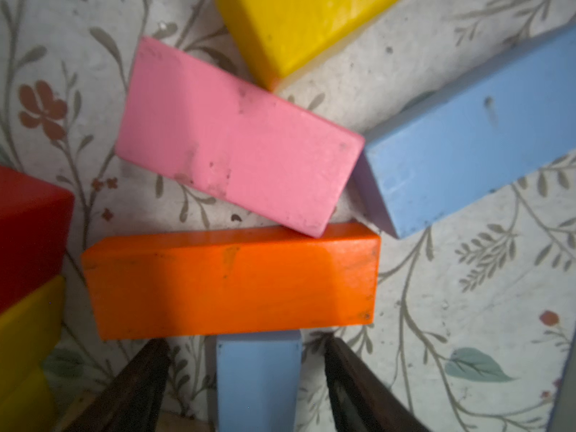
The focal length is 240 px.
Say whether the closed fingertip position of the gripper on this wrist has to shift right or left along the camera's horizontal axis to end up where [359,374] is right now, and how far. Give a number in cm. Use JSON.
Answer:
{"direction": "right", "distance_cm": 3.7}

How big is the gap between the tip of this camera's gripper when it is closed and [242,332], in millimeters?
18

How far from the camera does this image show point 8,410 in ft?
0.229

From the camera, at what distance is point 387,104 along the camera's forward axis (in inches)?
3.12

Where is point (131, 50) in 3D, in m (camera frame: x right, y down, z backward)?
(-0.044, -0.044, -0.062)

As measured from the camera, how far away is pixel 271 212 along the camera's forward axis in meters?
0.068

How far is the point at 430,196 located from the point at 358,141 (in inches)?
1.01

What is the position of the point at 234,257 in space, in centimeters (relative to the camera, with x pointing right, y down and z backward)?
(-1.6, 1.2, -7.0)

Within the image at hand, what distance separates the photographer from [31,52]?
2.23 inches

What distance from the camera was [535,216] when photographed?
99 mm

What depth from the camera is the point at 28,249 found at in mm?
59

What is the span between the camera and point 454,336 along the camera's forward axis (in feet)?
0.359

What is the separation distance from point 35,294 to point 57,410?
0.209ft

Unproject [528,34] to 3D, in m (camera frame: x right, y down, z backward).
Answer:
(0.069, -0.049, -0.082)

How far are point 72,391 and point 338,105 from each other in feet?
0.478

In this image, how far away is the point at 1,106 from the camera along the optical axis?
0.058 meters

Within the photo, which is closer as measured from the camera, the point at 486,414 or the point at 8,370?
the point at 8,370

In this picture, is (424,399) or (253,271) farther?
(424,399)

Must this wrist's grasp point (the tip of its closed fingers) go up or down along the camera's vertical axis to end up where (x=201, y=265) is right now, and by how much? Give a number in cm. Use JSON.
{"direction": "up", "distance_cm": 3.6}

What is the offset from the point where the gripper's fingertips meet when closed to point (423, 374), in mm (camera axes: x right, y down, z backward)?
(71, 13, -18)

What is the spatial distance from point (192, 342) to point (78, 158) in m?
0.074

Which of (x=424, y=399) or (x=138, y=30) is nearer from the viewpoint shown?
(x=138, y=30)

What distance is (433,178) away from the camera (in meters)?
0.073

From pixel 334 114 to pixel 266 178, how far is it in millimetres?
31

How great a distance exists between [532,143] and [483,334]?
7.4 centimetres
